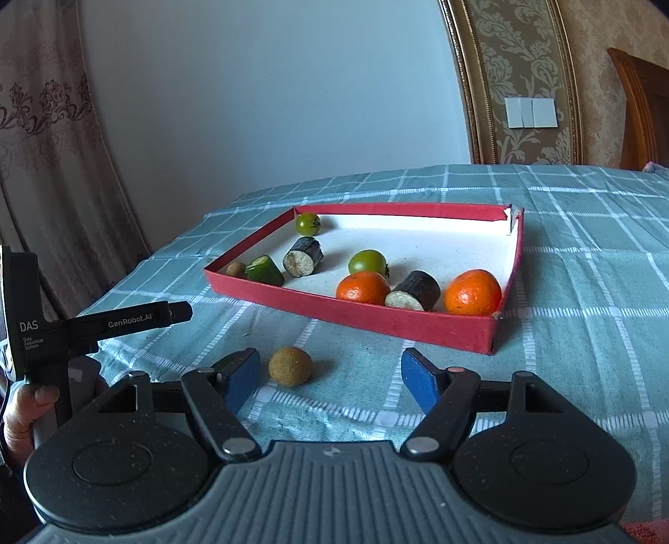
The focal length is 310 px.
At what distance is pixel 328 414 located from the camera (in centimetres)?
18.9

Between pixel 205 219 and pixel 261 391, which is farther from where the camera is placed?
pixel 205 219

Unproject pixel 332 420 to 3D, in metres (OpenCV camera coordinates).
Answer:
(0.001, 0.089, 0.184)

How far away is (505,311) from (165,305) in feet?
0.870

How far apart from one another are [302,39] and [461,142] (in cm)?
56.3

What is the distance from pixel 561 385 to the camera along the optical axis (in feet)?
0.498

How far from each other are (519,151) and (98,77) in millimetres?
1528

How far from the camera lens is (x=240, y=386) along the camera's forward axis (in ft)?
0.326

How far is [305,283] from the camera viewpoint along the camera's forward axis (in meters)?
0.336

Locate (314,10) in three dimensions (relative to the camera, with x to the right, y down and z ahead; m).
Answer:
(-0.050, -0.786, 0.663)

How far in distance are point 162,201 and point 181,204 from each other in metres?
0.087

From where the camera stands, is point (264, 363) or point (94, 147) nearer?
point (264, 363)

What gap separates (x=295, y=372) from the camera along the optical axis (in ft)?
0.686

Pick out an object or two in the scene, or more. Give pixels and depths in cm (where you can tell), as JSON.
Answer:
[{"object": "small brown fruit", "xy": [236, 269]}, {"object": "round tan fruit", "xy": [290, 365], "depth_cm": 20.9}, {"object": "red box", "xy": [376, 320], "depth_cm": 23.2}]

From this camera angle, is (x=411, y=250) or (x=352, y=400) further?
(x=411, y=250)

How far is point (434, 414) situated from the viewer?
0.067 meters

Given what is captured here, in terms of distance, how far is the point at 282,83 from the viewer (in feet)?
2.626

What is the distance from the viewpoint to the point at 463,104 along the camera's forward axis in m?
0.696
